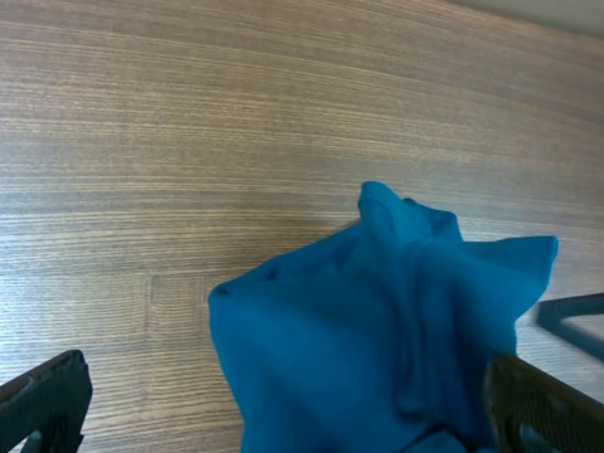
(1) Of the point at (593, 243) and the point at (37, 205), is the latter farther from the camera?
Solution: no
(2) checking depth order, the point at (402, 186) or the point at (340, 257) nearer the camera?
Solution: the point at (340, 257)
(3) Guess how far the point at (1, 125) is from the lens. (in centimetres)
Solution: 26 cm
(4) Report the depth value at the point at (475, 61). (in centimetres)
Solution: 42 cm
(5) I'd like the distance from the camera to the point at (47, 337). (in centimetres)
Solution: 25 cm
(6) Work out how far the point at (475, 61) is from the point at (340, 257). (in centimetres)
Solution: 27 cm
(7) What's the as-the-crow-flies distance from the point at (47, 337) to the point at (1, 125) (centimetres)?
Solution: 14 cm
